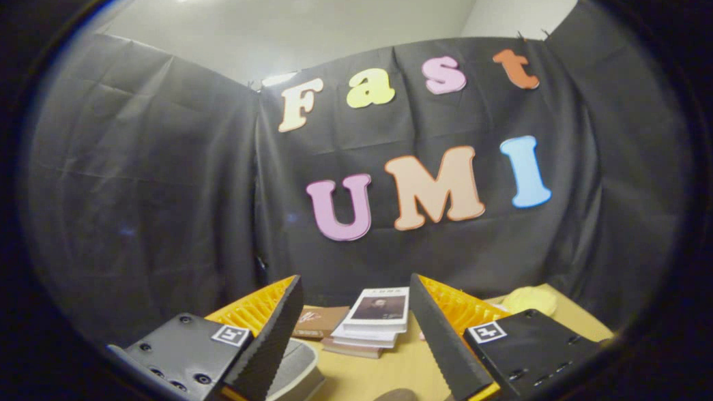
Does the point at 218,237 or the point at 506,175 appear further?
the point at 218,237

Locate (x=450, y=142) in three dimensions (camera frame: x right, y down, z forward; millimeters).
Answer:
(387, -269, 836)

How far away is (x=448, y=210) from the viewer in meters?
0.827

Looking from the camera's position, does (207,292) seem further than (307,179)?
No

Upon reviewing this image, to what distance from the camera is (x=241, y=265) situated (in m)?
0.928

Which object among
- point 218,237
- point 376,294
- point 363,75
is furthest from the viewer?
point 363,75

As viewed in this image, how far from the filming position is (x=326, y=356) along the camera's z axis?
45.7cm

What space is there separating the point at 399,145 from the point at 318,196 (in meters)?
0.457

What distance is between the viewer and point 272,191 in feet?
3.628

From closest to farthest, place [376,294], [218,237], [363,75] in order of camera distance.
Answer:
[376,294]
[218,237]
[363,75]

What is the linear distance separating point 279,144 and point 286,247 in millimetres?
639

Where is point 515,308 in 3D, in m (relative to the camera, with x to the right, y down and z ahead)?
(0.420, 0.339, 0.416)

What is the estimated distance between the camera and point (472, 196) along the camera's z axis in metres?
0.790

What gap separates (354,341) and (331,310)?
0.662ft

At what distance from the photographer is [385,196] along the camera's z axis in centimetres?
92.7

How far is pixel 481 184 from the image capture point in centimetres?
77.9

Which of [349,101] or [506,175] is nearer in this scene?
[506,175]

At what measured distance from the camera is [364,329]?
491 millimetres

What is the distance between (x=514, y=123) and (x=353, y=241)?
36.45 inches

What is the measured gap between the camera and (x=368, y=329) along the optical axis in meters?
0.489

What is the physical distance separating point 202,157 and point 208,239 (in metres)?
0.426

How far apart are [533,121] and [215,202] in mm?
1468

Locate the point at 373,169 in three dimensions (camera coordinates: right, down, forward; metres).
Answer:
(0.073, -0.153, 0.956)
